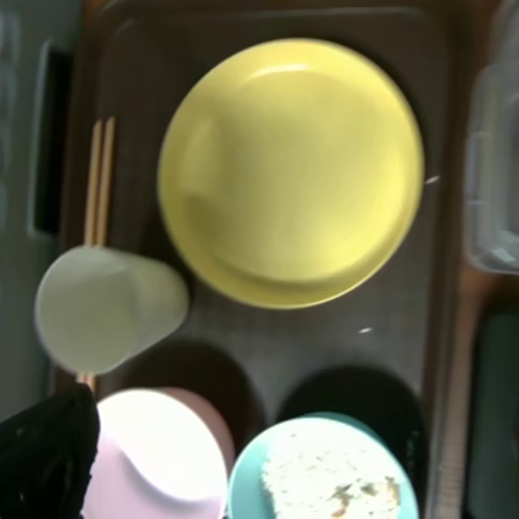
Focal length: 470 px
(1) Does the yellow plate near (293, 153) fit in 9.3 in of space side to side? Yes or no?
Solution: Yes.
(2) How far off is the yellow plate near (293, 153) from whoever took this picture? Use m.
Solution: 0.34
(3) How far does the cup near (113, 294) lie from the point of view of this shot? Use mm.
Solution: 281
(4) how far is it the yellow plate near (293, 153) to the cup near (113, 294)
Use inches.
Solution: 6
